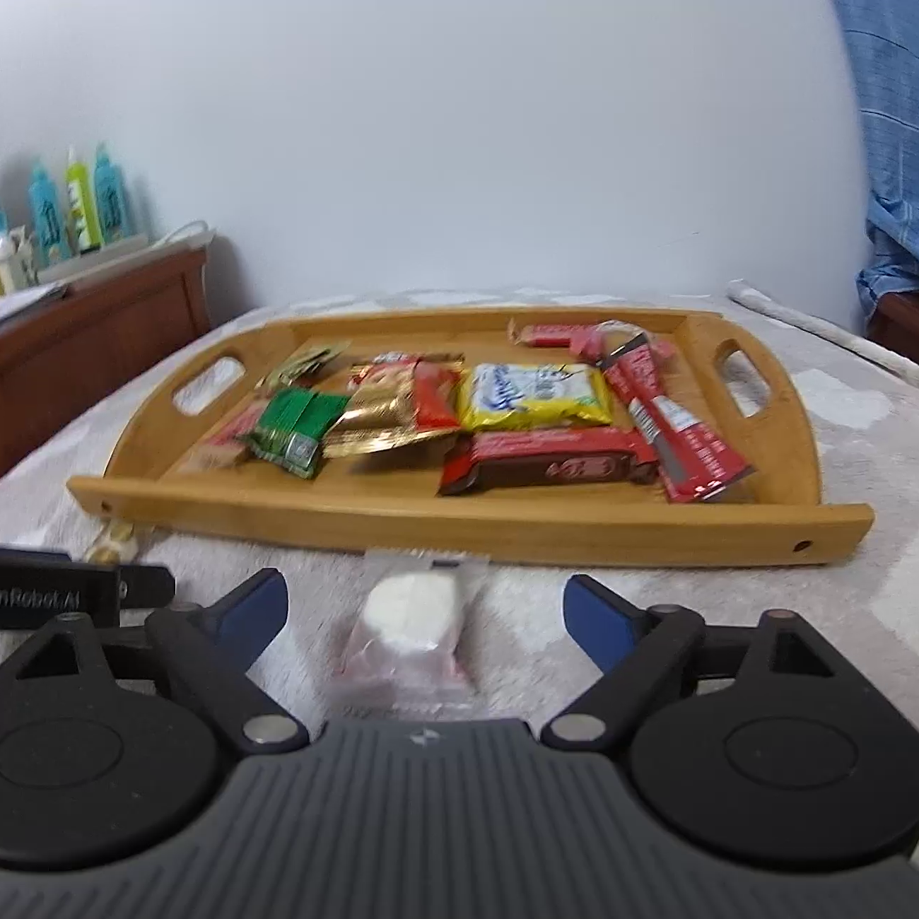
open gripper how much for the white sweet in millimeters? Just the number. 33
